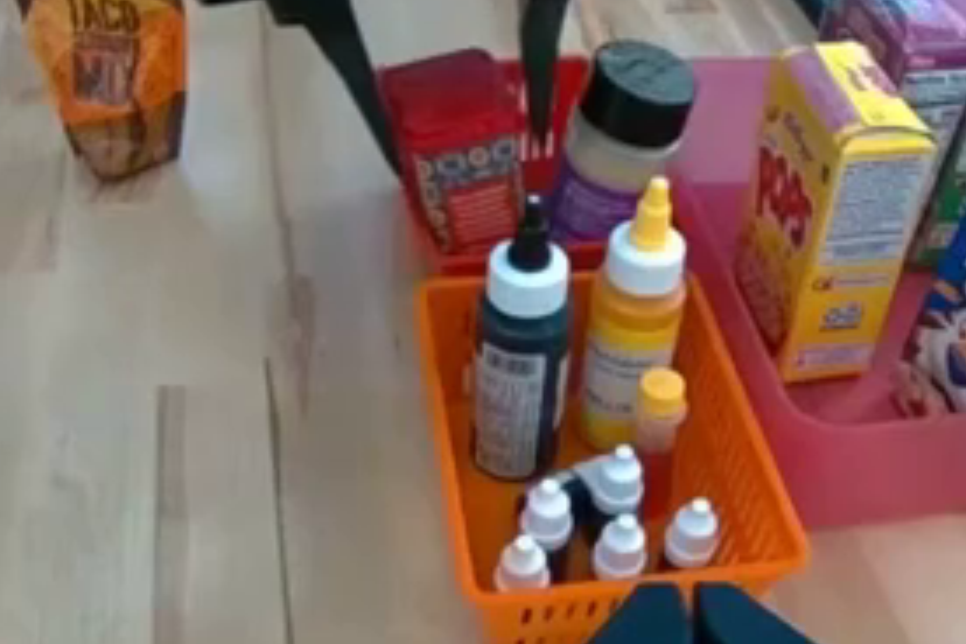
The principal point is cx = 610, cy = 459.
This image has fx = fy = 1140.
xyz of the jar relative to the camera, in metres, axes x right, y up, z forward.
(0.011, 0.128, 0.438)

